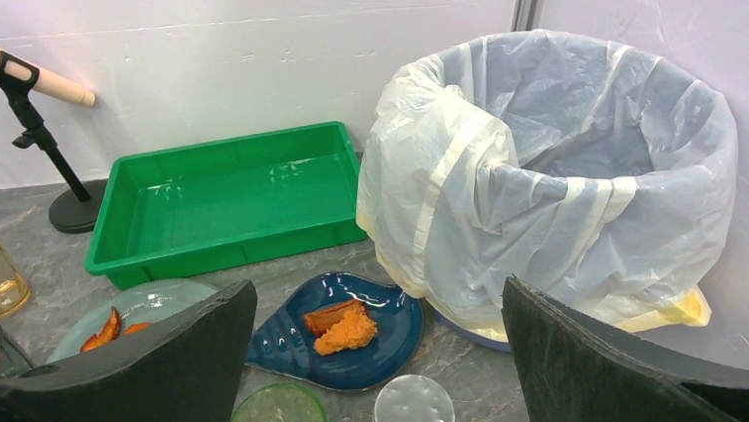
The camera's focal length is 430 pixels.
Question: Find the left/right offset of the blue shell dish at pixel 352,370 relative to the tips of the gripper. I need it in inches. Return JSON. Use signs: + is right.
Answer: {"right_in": -1.1}

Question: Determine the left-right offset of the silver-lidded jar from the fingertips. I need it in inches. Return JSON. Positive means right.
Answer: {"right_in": 0.9}

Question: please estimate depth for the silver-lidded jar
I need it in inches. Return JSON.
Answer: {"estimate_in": 11.7}

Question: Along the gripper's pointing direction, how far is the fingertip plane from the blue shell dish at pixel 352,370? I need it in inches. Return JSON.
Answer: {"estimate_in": 4.1}

